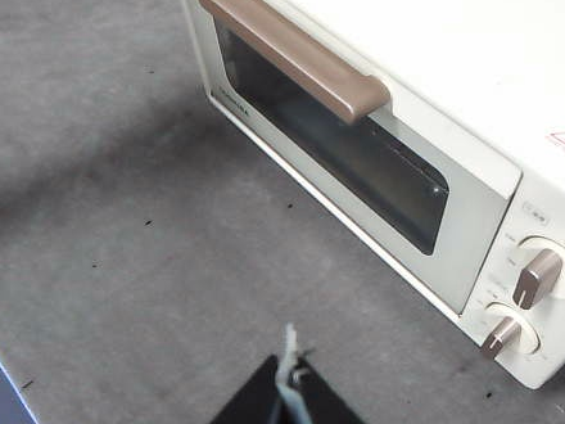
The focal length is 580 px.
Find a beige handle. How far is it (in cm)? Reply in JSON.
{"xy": [349, 93], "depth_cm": 28.5}
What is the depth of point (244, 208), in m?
0.496
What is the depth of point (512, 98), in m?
0.264
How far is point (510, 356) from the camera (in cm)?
36.6
